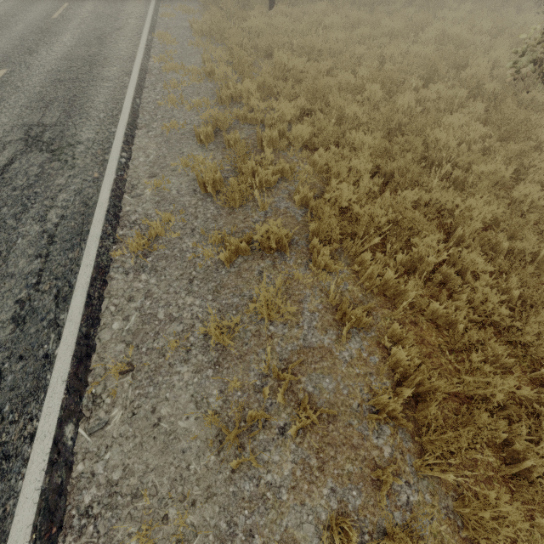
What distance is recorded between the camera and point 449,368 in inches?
130

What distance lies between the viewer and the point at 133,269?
3984 mm

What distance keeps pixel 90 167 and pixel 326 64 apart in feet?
22.5

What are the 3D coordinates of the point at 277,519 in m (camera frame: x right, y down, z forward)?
(0.05, 2.20, 2.42)

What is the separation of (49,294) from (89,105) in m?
5.40

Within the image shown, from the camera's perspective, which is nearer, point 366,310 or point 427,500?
point 427,500

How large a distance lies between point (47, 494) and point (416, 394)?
374 cm

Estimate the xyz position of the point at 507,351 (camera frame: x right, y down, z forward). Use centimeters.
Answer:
(258, 87, 297)

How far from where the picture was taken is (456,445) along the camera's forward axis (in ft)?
8.10

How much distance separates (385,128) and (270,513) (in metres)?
6.72

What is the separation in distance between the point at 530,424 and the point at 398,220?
8.86 ft

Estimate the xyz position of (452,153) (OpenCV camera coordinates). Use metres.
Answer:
(3.54, -2.32, 5.32)

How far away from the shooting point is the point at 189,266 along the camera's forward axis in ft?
13.2

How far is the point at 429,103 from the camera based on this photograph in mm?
6520

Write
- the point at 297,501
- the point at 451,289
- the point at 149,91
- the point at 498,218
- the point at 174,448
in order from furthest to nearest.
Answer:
the point at 149,91
the point at 498,218
the point at 451,289
the point at 174,448
the point at 297,501

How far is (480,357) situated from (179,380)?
3286 millimetres

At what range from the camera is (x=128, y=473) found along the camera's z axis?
8.61ft

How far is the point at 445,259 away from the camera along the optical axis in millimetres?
4227

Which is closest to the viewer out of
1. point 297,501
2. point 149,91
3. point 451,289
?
point 297,501

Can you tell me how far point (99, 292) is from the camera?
3703mm

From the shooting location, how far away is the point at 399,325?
11.9 feet

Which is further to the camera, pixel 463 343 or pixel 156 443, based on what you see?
pixel 463 343

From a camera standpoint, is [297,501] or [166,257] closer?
[297,501]
